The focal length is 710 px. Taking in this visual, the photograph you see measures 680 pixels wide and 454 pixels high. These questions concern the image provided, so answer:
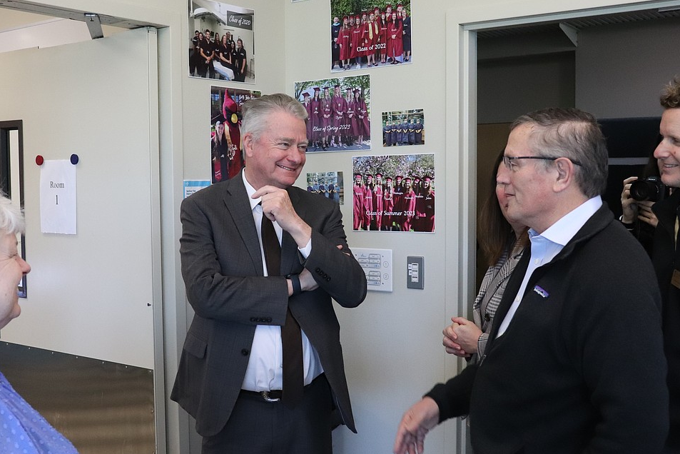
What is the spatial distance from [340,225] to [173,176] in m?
0.71

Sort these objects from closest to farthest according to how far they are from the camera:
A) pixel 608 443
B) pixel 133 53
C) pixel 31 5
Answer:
pixel 608 443 → pixel 31 5 → pixel 133 53

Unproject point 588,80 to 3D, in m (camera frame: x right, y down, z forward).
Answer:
(1.82, -1.07, 5.27)

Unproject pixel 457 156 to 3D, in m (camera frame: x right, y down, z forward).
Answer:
(0.45, -0.27, 2.77)

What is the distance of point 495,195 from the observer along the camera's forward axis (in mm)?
2373

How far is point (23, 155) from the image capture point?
115 inches

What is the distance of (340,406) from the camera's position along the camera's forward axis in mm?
2249

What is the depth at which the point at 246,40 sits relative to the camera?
2.96 metres

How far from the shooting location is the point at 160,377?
2.69 m

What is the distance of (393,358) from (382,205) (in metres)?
0.65

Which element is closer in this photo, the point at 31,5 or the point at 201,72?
the point at 31,5

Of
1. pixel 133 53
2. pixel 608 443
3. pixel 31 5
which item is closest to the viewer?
pixel 608 443

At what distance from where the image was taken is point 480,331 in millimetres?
2143

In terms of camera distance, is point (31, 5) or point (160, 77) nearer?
point (31, 5)

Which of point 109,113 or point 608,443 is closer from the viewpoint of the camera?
point 608,443

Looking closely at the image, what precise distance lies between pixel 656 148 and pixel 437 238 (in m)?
0.94

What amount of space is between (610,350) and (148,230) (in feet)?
5.89

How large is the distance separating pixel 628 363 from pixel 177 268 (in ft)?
5.86

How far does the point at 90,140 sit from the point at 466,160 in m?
1.47

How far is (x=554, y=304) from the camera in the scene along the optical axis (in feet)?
4.77

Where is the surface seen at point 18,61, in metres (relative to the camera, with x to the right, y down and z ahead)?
(-1.34, -0.69, 2.90)

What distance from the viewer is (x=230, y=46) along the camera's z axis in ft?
9.50

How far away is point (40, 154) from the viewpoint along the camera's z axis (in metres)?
2.86
